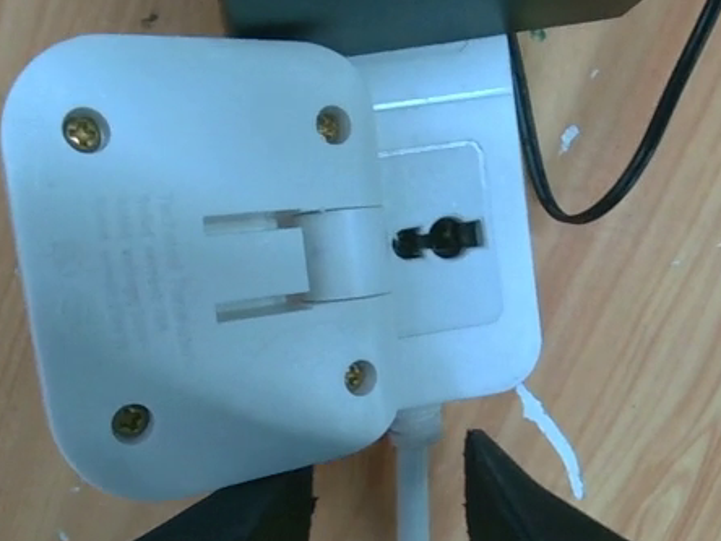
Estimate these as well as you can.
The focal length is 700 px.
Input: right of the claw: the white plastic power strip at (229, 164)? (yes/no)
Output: no
